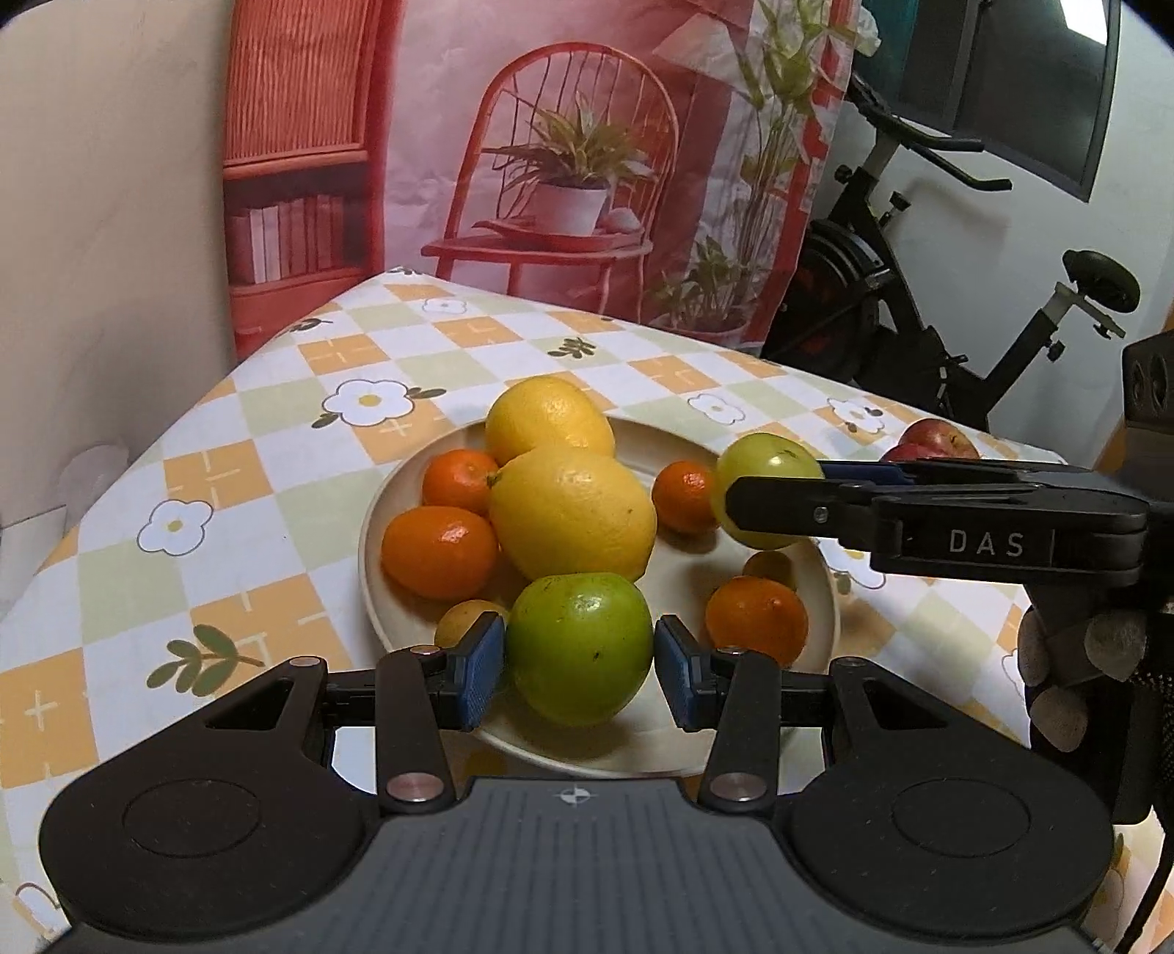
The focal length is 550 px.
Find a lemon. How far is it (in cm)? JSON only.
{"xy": [544, 409], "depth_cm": 23.0}
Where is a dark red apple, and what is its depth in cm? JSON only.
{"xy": [931, 432], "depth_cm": 30.9}
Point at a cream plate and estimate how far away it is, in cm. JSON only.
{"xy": [642, 740], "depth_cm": 17.1}
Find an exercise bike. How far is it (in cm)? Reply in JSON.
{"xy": [825, 329], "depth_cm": 129.4}
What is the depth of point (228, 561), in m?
0.20
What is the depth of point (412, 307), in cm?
43.3
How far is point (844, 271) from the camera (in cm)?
117.9
